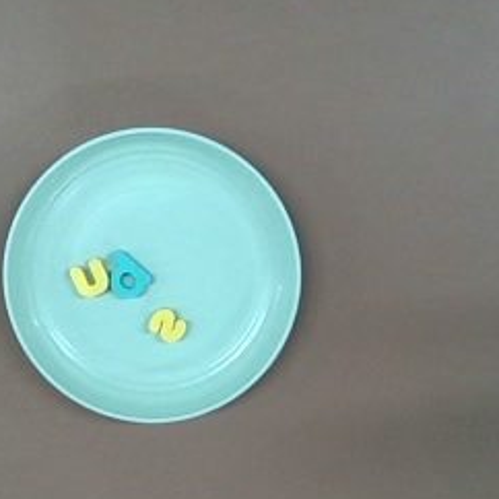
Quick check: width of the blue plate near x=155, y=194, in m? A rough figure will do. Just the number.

0.20

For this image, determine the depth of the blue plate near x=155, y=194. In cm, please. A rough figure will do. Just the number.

54

